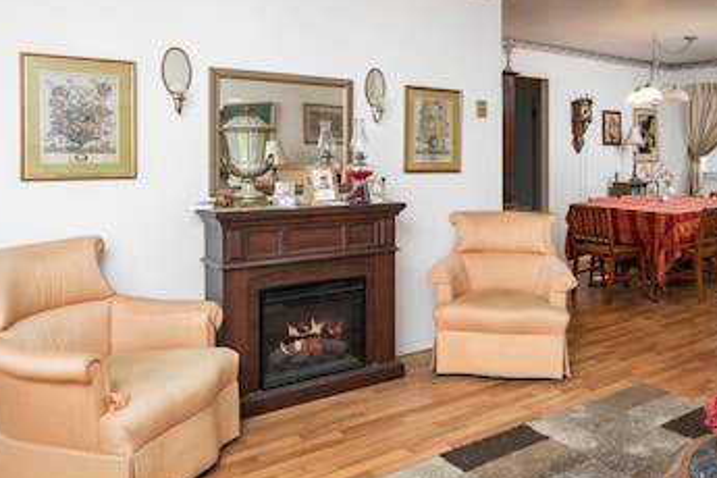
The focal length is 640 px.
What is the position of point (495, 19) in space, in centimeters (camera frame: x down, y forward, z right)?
(-162, 451, 101)

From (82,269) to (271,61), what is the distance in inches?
57.9

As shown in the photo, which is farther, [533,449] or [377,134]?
[377,134]

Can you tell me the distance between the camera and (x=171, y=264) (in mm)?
3590

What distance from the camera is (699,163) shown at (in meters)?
7.86

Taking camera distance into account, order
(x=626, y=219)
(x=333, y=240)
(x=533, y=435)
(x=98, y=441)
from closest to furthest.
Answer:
1. (x=98, y=441)
2. (x=533, y=435)
3. (x=333, y=240)
4. (x=626, y=219)

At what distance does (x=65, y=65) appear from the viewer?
322 cm

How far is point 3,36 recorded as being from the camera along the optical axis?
3.11 meters

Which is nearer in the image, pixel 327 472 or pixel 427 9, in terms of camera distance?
pixel 327 472

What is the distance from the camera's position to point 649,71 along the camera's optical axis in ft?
25.6

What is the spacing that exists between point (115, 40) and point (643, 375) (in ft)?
11.1

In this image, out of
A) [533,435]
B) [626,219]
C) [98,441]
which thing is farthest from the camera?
[626,219]

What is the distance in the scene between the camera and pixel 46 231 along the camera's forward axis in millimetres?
3287

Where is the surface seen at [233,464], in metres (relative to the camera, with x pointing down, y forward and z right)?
(0.93, 2.95, -0.50)

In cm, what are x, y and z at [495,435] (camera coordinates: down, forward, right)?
(90, 300, 64)

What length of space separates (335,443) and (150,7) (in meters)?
2.33

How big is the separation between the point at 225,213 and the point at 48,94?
96cm

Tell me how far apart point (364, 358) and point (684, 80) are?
6492 mm

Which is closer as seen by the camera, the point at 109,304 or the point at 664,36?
the point at 109,304

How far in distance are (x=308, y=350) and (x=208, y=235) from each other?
2.69ft

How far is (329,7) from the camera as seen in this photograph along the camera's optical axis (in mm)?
3850

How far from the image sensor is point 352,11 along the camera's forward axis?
393 cm

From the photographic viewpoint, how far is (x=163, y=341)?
3.13 metres
